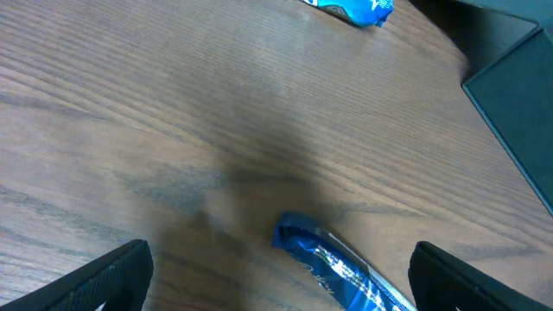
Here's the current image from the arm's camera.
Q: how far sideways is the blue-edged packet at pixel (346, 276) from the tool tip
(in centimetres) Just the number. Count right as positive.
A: 4.3
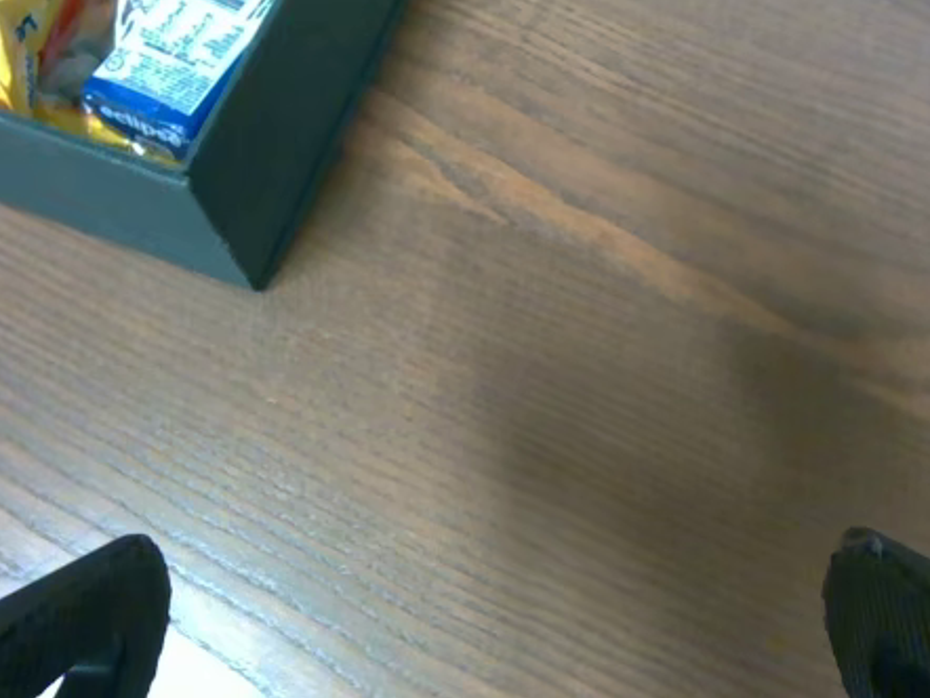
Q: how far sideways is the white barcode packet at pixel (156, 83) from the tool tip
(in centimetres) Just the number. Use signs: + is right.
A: -9.4
